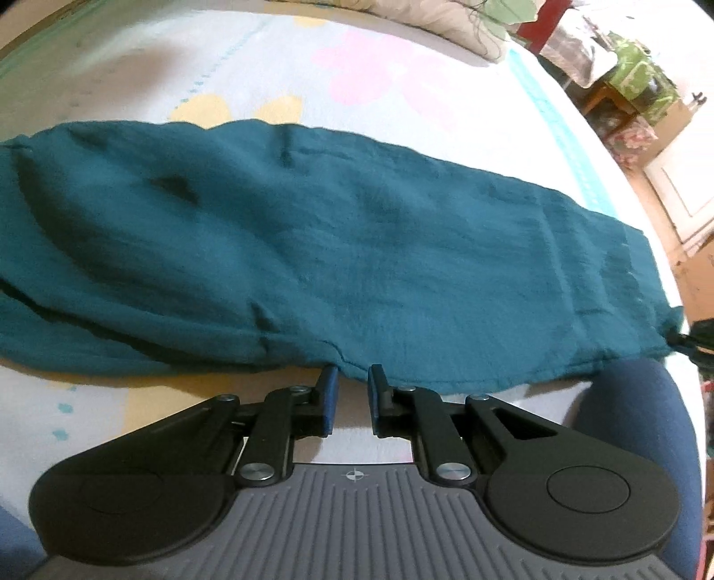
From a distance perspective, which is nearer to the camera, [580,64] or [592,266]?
[592,266]

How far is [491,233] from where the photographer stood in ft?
0.873

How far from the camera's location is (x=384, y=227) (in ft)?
0.740

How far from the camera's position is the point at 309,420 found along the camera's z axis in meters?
0.092

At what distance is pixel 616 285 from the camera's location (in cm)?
29.8

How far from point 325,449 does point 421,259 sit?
0.139m

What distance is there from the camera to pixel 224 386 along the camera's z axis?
16.4 centimetres

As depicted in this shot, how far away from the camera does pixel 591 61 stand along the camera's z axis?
925 mm

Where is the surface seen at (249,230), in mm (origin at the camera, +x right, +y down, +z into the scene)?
(-63, -39, 186)

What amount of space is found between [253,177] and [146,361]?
126 mm

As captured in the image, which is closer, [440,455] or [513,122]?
[440,455]

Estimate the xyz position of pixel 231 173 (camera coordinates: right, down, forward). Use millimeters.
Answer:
(-73, -72, 175)

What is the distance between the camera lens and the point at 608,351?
0.807 ft

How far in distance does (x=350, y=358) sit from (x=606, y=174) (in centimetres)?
64.3

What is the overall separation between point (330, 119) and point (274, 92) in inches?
2.99

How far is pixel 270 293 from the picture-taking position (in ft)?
0.586

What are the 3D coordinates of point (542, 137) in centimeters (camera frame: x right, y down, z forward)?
(31.0, -26.3, 43.6)

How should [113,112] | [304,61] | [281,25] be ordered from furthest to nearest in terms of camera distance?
1. [281,25]
2. [304,61]
3. [113,112]

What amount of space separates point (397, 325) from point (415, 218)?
0.084m

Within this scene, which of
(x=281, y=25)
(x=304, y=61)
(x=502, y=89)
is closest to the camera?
(x=304, y=61)

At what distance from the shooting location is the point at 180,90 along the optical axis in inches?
10.76

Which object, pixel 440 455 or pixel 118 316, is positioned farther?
pixel 118 316

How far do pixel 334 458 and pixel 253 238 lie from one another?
13.5cm
